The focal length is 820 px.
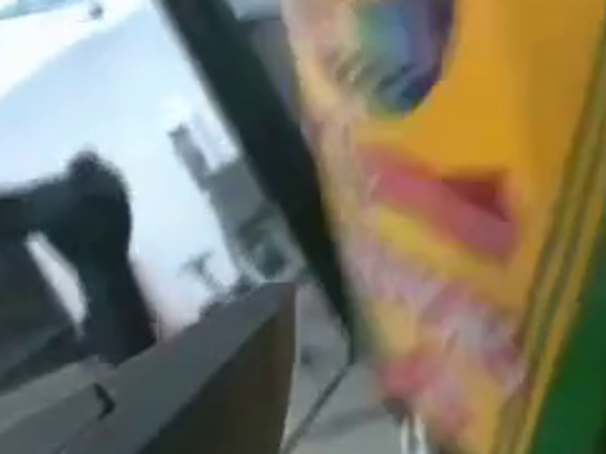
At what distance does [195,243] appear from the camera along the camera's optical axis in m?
3.87

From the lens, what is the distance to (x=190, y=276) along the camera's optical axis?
386.3cm

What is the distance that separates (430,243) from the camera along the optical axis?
0.11 m

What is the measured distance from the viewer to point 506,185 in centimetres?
10.0

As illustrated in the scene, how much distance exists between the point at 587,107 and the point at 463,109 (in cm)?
1.6

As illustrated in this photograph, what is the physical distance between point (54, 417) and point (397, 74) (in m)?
0.06

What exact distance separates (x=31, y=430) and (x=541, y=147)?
6.2 cm

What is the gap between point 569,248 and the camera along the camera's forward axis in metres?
0.10

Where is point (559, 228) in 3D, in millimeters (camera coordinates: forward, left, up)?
(98, -32, 0)

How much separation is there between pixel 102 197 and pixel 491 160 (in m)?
0.65

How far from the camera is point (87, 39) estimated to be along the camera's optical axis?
154.12 inches

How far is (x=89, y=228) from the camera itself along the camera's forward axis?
0.71 m

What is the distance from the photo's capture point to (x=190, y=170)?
152.54 inches

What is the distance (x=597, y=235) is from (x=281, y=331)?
40mm

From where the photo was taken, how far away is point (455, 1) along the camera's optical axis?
0.319 ft

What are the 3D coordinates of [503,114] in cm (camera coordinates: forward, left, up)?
(9.7, -2.5, 1.4)

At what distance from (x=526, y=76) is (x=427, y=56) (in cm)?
1.5

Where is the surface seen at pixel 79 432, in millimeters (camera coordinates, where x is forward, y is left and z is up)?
(70, 17, -16)
